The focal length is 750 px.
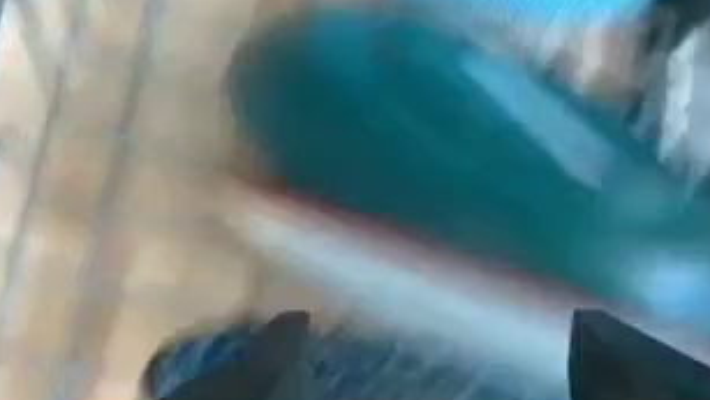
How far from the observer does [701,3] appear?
0.597 ft

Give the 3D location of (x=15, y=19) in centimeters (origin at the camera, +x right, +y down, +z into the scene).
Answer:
(-12.4, -6.6, 28.5)

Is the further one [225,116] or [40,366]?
[225,116]

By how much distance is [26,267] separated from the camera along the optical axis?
0.898 feet

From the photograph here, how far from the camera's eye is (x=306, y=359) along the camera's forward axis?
9.6 centimetres

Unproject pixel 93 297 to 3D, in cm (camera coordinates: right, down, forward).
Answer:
(-9.6, 3.6, 28.2)

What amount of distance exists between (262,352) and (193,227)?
0.712ft

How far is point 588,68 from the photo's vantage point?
1.309 ft

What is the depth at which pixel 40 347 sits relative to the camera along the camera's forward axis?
272 mm

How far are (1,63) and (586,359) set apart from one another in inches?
9.92

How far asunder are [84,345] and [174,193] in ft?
0.216

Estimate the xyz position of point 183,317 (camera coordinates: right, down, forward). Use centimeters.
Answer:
(-6.6, 4.6, 29.4)

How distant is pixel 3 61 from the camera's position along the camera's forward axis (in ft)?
0.922

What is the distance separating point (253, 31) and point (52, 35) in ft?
0.258

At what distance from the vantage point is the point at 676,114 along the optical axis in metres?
0.410

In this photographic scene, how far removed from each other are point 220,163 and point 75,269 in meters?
0.069

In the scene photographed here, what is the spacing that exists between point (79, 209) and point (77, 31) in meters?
0.068

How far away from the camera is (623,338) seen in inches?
3.63

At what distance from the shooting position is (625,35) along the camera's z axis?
41.7 centimetres
